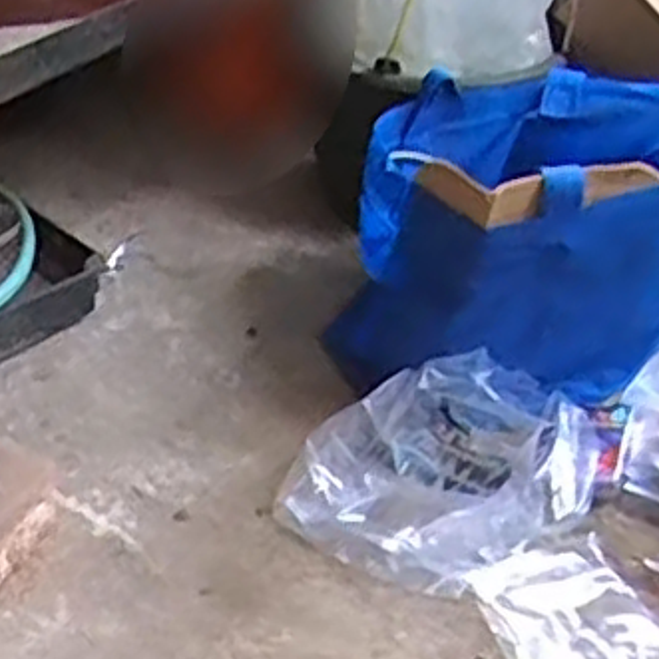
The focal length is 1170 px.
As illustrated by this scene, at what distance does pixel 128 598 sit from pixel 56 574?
2.14 inches

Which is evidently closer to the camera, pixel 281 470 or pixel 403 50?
pixel 281 470

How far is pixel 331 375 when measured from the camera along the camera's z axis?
3.301 ft

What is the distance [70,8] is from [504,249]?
1.140 feet

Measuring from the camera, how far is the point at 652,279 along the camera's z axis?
900 mm

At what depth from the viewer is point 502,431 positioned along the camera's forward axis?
0.921 m

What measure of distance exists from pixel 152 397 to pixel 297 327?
0.160 metres

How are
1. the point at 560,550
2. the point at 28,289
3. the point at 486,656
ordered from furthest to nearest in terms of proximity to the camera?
1. the point at 28,289
2. the point at 560,550
3. the point at 486,656

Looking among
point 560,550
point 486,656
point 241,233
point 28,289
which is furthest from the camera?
point 241,233

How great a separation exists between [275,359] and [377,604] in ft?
0.928

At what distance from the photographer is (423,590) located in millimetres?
835

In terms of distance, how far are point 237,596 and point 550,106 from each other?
49.6 cm

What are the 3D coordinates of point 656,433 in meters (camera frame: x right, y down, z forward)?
(0.256, 0.081, 0.931)

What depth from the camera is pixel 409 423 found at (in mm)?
919

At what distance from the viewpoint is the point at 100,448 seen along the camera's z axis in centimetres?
93.1

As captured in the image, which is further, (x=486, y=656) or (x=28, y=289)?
(x=28, y=289)

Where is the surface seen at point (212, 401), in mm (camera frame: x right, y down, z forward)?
(-99, 60, 984)

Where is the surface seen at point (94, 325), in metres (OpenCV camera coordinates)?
(-0.211, -0.004, 1.052)

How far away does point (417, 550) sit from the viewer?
0.856 m

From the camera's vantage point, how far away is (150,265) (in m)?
1.116

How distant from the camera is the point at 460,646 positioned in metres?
0.791

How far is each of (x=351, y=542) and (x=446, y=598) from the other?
0.267 ft

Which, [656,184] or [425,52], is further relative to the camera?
[425,52]
